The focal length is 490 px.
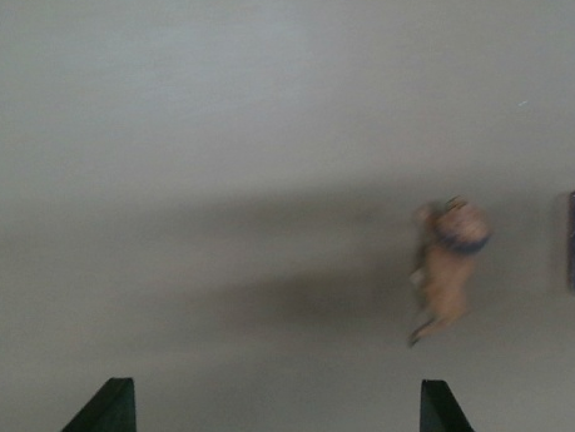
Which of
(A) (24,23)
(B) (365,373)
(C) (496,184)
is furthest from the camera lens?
(B) (365,373)

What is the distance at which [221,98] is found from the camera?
0.356m

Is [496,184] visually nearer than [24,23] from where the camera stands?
No

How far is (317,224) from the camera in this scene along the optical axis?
1.240 feet

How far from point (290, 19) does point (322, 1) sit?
0.088ft

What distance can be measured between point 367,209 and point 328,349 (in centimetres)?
12.0

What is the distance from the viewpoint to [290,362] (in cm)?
39.9

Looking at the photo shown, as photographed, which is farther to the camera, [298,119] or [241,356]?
[241,356]

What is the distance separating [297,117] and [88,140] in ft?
0.504

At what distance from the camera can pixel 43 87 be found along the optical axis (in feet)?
1.147

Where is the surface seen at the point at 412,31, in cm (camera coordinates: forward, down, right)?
(35.3, -13.7, 9.3)

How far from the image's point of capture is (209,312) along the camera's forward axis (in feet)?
1.272

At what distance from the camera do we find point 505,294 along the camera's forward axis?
0.396 m

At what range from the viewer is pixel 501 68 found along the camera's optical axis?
1.182 feet

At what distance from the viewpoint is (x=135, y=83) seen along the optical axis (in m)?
0.352

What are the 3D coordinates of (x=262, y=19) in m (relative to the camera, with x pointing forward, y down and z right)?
(0.347, -0.141, -0.018)

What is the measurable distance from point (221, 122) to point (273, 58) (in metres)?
0.060

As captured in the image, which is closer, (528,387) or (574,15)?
(574,15)

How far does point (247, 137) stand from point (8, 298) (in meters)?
0.220

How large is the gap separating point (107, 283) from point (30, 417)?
5.11 inches

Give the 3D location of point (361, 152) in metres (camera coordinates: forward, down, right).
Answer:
(0.369, -0.049, 0.057)

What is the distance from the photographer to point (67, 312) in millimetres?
383

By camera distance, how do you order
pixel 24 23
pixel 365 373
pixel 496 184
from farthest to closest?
pixel 365 373 > pixel 496 184 > pixel 24 23
